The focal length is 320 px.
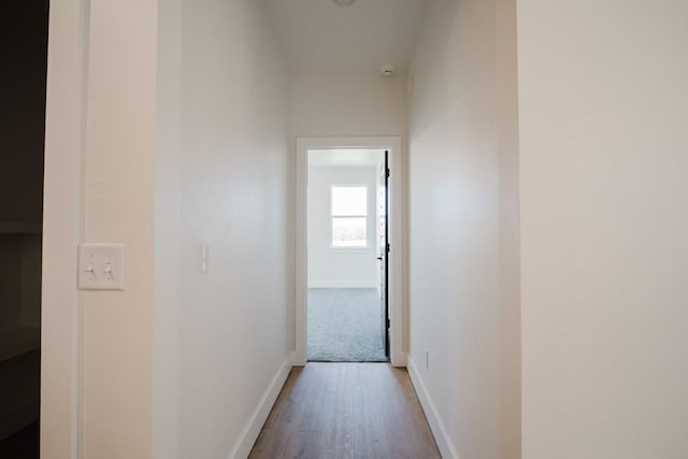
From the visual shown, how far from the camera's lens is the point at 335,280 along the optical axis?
23.3 ft

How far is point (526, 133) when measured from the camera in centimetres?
87

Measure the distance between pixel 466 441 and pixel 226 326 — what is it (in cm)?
121

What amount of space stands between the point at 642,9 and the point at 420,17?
64.9 inches

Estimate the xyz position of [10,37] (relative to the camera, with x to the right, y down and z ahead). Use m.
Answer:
(-1.80, -1.04, 1.71)

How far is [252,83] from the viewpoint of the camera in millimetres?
1886

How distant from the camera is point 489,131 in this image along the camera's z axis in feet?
3.87

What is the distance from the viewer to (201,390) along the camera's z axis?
1256 millimetres

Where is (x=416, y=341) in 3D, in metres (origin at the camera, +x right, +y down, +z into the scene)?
(0.59, 0.92, 2.60)

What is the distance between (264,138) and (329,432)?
1970mm

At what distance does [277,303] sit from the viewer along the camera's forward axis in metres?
2.54

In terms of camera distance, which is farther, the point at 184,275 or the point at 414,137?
the point at 414,137

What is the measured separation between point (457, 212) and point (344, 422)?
157cm

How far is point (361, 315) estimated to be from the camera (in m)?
4.80

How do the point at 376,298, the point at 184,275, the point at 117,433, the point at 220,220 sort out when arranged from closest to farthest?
the point at 117,433
the point at 184,275
the point at 220,220
the point at 376,298

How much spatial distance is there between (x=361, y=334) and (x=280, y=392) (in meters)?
1.57

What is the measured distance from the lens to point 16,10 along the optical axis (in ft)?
5.73

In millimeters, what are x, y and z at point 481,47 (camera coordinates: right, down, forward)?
(543, -720, 1255)

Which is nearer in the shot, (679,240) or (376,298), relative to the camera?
(679,240)

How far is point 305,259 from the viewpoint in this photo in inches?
120

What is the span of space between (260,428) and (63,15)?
2173mm

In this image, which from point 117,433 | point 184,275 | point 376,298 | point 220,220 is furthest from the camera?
point 376,298

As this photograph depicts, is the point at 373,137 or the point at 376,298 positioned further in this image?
the point at 376,298
